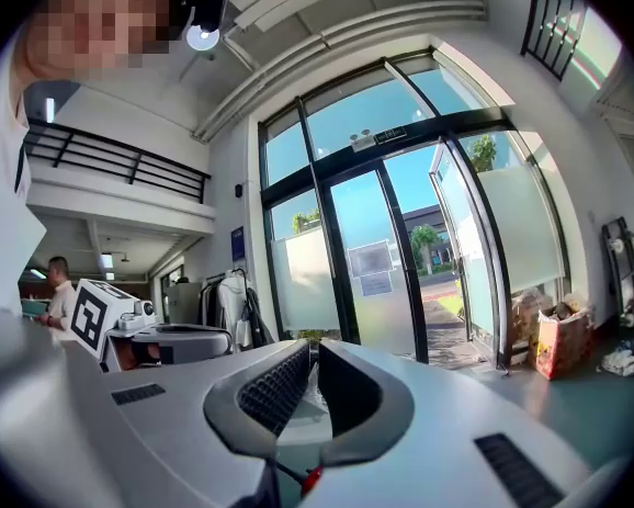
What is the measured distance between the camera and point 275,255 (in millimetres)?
2211

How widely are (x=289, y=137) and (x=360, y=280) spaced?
2.332 metres

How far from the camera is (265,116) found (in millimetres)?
2467

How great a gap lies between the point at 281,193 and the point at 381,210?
128.3 centimetres

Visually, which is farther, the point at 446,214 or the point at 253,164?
the point at 253,164

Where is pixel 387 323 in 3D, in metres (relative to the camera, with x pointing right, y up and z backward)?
(0.696, -0.676, -1.482)

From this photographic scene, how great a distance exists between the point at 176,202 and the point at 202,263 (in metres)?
1.146

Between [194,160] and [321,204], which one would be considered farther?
[194,160]

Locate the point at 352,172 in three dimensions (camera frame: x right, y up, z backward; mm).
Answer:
(395, 904, -1724)

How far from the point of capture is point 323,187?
6.161 feet

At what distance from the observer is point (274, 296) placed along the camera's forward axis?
2.102 meters

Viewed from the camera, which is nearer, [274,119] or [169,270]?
[274,119]

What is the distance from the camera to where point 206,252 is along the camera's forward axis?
2532 millimetres

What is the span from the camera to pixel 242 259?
2.031 meters

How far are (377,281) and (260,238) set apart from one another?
1541 millimetres

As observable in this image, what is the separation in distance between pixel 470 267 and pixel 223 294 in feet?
8.918

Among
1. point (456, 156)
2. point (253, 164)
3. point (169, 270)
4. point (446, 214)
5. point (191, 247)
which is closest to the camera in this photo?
point (456, 156)

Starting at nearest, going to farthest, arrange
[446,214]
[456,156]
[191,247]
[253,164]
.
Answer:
[456,156]
[446,214]
[253,164]
[191,247]

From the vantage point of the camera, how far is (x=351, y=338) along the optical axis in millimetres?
1613

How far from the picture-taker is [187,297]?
7.388ft

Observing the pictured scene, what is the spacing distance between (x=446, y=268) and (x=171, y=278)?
20.157ft

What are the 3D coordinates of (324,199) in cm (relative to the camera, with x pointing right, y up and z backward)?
(8.2, 62.8, -184.9)

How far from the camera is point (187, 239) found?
2.914 m
